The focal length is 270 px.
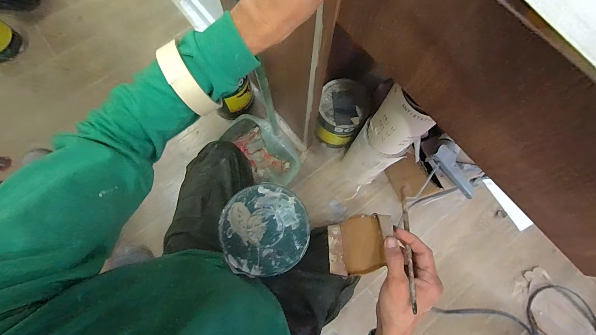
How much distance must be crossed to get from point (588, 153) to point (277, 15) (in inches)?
12.54

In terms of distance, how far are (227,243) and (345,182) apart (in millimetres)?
539

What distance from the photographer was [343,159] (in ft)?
3.07

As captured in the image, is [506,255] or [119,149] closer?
[119,149]

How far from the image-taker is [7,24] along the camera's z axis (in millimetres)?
993

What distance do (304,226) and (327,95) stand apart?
0.46m

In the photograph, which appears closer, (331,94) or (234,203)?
(234,203)

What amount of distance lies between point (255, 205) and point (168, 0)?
3.758ft

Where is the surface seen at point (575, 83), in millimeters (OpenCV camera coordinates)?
(236, -71, 226)

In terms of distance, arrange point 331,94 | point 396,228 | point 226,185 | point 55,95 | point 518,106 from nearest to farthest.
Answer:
1. point 518,106
2. point 396,228
3. point 226,185
4. point 331,94
5. point 55,95

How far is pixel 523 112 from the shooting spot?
0.27m

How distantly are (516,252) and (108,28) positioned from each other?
1775mm

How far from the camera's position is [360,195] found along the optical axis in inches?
36.43

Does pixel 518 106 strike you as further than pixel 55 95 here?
No

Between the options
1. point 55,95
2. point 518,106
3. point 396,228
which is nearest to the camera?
point 518,106

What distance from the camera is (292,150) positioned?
89.3 centimetres

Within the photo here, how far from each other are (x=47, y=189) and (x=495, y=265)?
1.12 meters

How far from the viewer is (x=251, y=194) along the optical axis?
0.52m

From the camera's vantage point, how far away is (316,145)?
953 mm

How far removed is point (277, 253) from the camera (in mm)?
496

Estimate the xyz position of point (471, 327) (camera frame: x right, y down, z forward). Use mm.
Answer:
(555, 509, 847)

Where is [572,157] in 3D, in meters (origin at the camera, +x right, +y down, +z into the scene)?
(0.264, -0.010, 0.256)

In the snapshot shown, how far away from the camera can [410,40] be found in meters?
0.33
